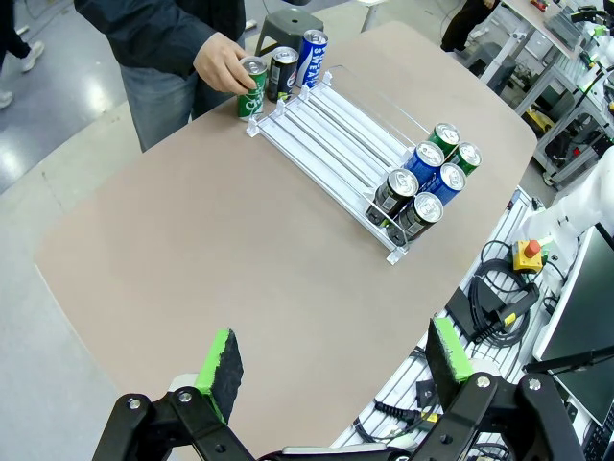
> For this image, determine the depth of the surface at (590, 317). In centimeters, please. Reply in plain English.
Seen from the camera, the surface at (590, 317) lies at a depth of 76 centimeters.
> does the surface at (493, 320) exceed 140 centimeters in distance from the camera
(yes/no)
No.
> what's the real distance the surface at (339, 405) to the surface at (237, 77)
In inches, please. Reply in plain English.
The distance of the surface at (339, 405) from the surface at (237, 77) is about 22 inches.
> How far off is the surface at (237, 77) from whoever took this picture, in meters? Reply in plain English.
The surface at (237, 77) sits 0.55 meters from the camera.
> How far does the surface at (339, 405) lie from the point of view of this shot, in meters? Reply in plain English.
The estimated depth of the surface at (339, 405) from the camera is 0.50 meters.
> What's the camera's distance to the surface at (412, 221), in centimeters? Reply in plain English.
From the viewpoint of this photo, the surface at (412, 221) is 54 centimeters away.
